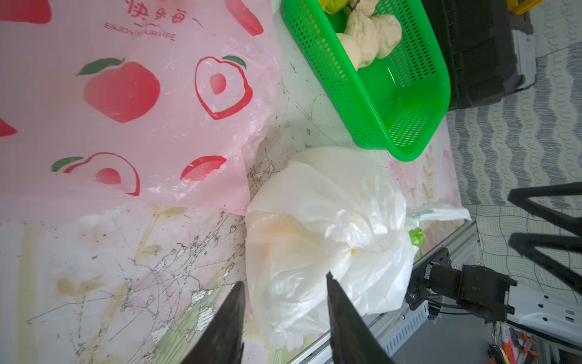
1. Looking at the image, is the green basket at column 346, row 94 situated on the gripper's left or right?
right
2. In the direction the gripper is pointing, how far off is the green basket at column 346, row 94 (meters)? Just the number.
0.307
